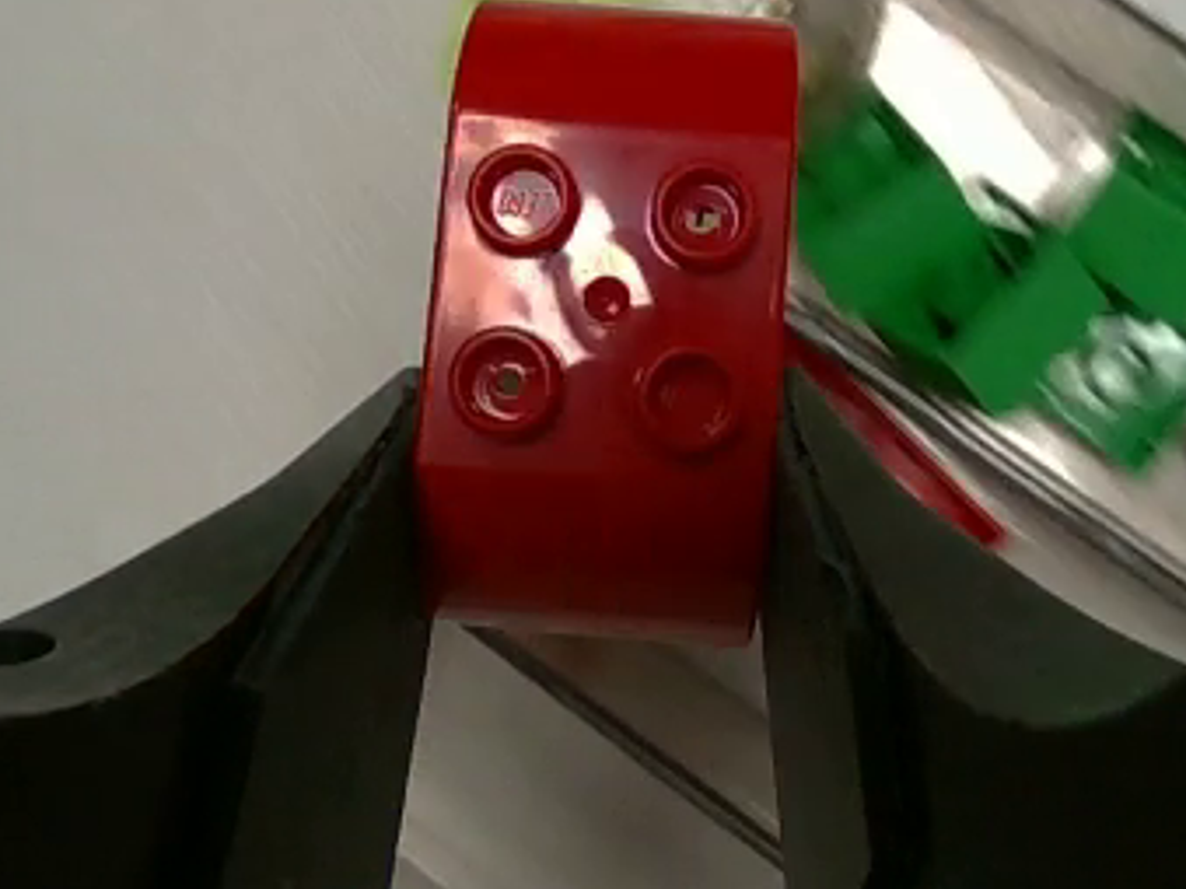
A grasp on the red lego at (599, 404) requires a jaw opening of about 33 mm.
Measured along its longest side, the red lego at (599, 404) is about 59 mm.
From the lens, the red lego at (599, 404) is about 125 mm away.
